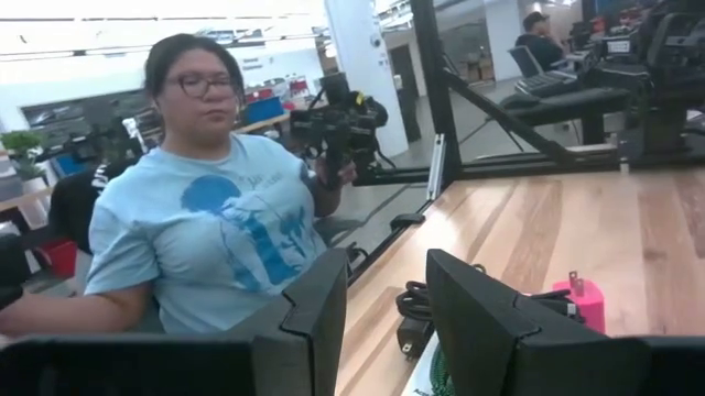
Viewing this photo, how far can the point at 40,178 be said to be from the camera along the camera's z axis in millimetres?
2281

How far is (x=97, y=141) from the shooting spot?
3.317 meters

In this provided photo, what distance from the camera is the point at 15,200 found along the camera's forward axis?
206.7cm

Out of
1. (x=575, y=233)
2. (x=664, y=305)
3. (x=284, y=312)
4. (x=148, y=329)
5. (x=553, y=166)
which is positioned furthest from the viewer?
(x=553, y=166)

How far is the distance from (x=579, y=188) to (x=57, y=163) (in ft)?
13.004

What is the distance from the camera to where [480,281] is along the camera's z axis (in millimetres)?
82

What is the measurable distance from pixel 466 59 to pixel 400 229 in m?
3.940

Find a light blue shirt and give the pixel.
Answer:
(210, 235)

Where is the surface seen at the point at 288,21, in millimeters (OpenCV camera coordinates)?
(-830, -2263, 4460)

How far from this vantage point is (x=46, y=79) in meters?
3.799

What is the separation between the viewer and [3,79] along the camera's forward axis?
12.124 ft

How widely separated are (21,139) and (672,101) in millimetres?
3308

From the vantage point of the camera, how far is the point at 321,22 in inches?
178.65

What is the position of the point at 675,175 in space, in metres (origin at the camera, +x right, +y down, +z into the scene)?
(0.499, -0.040, 0.548)

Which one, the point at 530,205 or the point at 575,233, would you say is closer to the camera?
the point at 575,233

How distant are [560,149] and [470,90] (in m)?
0.203

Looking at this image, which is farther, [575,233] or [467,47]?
[467,47]

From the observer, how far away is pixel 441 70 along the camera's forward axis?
727 mm
